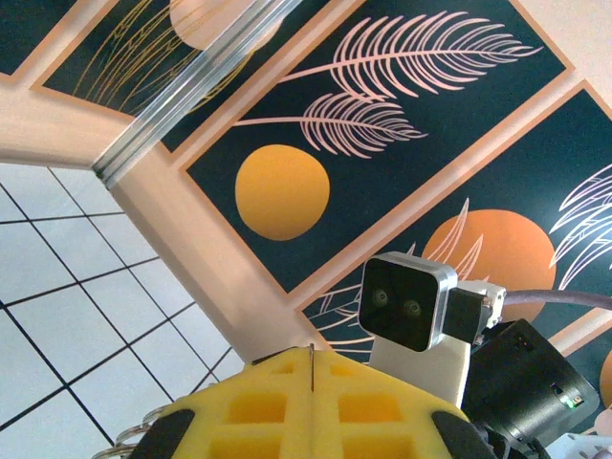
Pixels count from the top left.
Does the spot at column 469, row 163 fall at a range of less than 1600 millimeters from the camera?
yes
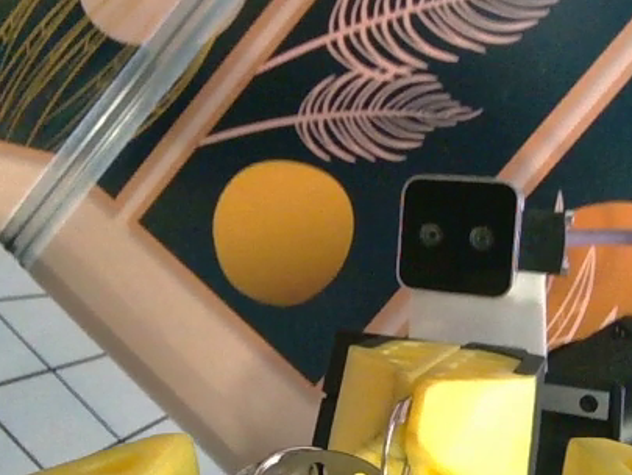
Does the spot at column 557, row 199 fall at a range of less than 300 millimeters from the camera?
no
